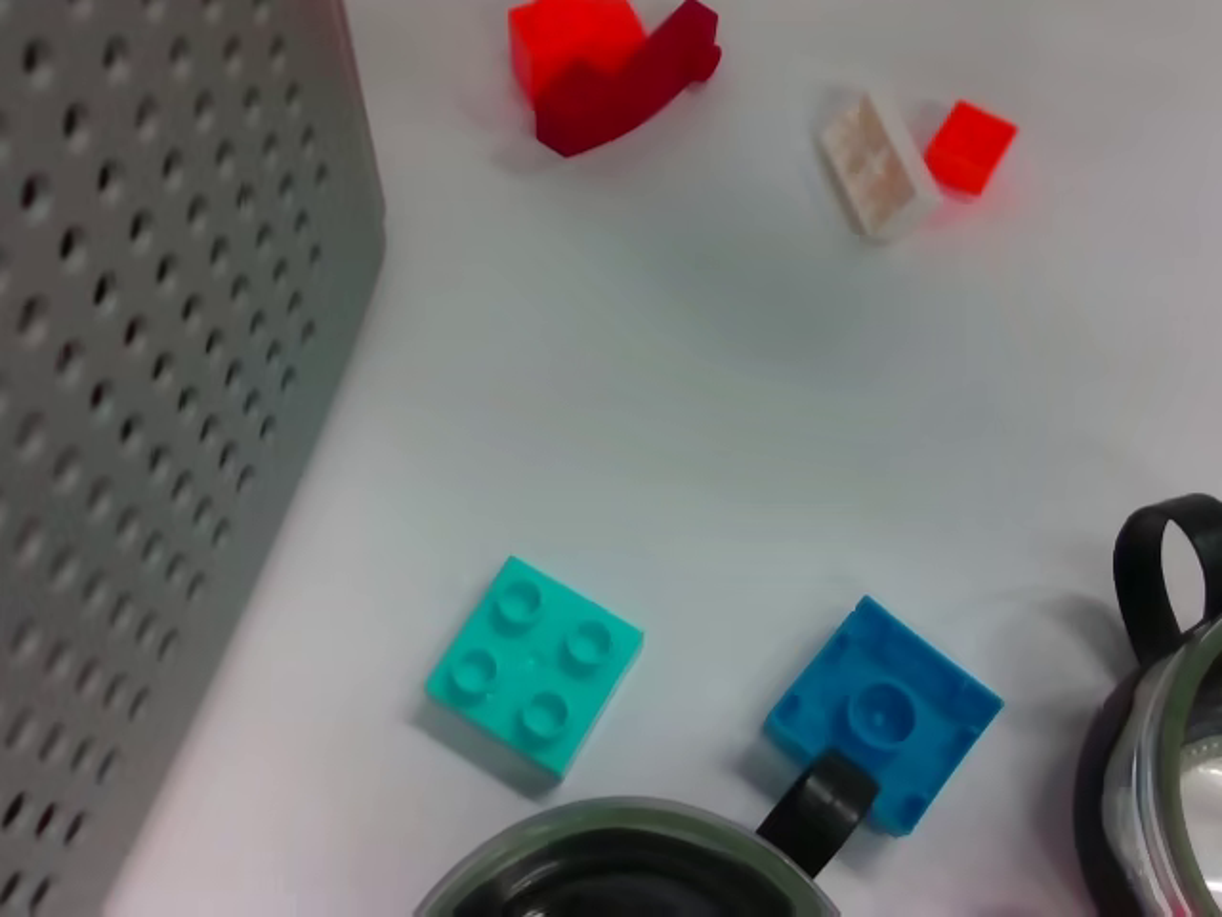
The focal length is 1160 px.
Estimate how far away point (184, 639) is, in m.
0.199
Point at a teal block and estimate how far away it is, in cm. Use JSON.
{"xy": [531, 669], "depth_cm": 22.0}
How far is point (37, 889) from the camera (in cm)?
17.6
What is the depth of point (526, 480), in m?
0.247
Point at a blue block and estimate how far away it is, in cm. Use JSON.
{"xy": [881, 698], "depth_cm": 21.8}
